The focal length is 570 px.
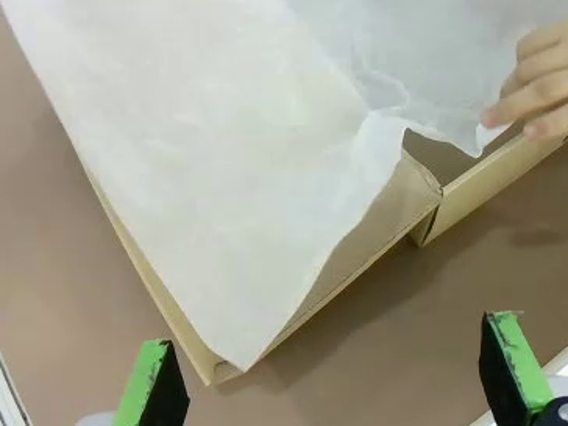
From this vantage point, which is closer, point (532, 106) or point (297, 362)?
point (532, 106)

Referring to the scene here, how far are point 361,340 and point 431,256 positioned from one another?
0.09m

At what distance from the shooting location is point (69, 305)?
475 millimetres

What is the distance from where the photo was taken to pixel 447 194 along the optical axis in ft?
1.18

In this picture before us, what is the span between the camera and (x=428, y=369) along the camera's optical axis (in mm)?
425

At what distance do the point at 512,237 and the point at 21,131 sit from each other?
49.3 centimetres

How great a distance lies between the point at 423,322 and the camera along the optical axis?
0.44 m

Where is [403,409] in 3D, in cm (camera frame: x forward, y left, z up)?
(41.6, -9.0, -15.4)

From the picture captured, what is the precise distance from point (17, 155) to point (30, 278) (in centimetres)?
13.4

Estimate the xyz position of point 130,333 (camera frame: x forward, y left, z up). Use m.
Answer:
(0.461, 0.131, -0.102)

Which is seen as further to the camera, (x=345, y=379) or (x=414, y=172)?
(x=345, y=379)

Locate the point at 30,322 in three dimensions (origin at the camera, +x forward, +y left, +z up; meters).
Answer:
(0.472, 0.230, -0.100)

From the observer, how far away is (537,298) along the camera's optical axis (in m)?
0.43

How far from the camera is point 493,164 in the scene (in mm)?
369

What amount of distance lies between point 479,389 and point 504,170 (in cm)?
17.5

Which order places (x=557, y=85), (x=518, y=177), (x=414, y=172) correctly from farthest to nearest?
(x=518, y=177) > (x=414, y=172) > (x=557, y=85)

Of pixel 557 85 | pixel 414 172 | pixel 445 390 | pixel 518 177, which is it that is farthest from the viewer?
pixel 518 177

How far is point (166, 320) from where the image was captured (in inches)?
18.16

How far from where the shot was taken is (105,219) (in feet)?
1.65

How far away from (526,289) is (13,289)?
1.501 ft

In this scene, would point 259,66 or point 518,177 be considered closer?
point 259,66

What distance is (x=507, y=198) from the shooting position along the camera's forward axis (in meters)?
0.47

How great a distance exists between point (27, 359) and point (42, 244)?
0.11 m
